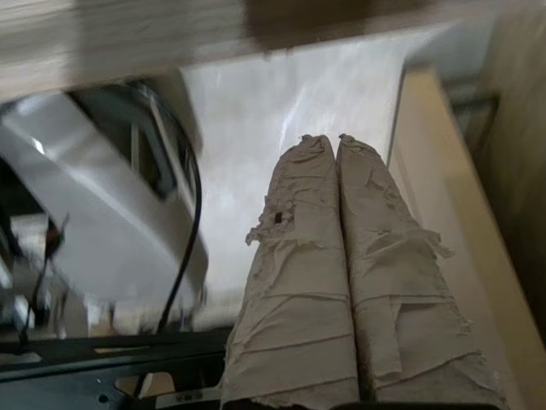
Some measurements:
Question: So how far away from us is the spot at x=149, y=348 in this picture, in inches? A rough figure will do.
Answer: About 14in.

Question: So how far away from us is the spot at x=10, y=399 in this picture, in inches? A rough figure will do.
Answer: About 13in.

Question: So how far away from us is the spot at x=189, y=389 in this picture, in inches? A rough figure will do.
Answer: About 13in.

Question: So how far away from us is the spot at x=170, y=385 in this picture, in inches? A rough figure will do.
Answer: About 14in.

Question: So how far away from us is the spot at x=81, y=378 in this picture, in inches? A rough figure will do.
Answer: About 13in.

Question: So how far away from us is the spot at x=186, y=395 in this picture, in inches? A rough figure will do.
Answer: About 13in.

